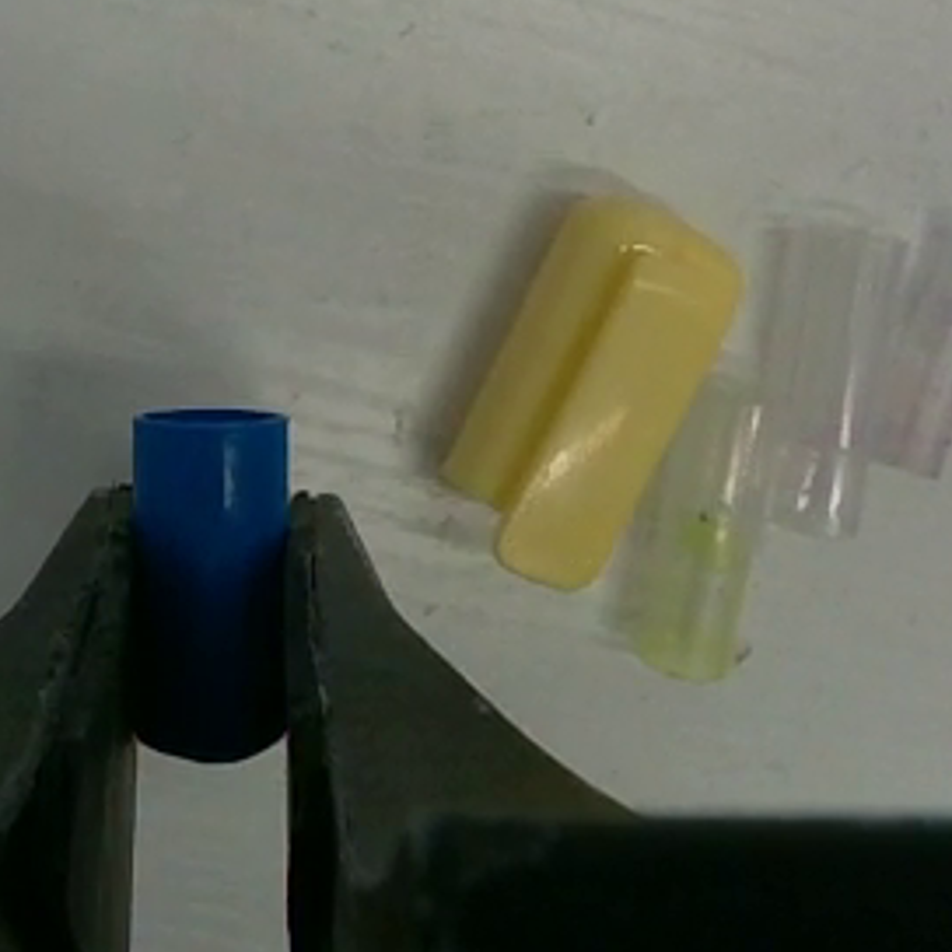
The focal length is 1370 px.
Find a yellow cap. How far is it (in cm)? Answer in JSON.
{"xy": [589, 386], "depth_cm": 15.6}
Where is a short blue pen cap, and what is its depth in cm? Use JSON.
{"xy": [211, 540], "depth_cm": 13.0}
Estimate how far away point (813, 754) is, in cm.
19.3
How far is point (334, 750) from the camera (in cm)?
8.4
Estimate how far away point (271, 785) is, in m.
0.176
